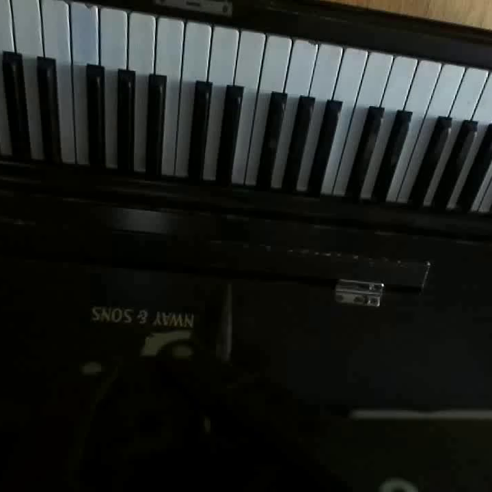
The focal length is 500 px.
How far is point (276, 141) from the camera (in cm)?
48.1
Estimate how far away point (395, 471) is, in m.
0.073
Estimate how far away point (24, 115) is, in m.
0.458
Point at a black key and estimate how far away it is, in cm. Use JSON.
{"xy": [279, 98], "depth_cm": 46.5}
